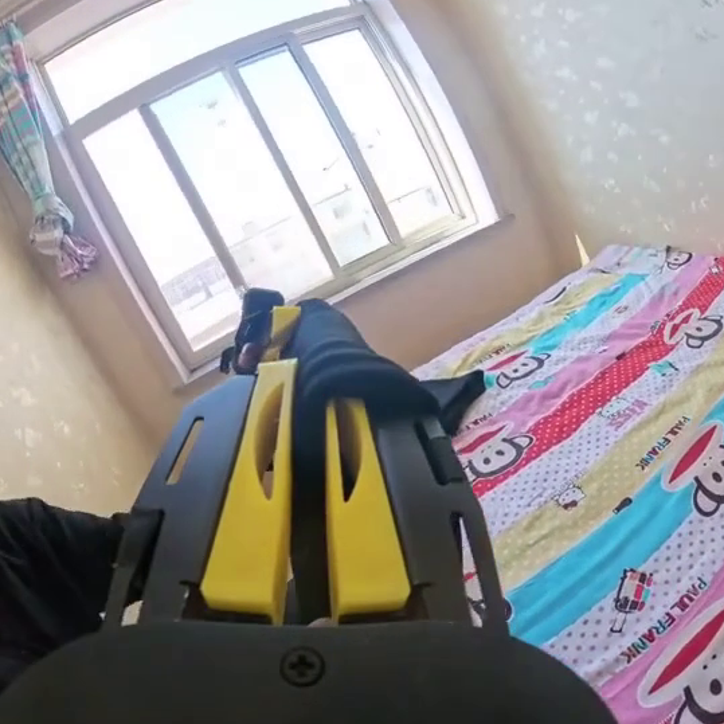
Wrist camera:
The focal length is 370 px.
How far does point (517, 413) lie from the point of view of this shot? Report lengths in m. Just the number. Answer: 0.94
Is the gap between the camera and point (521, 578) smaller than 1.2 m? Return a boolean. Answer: true
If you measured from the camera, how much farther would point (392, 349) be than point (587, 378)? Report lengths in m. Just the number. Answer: 0.87
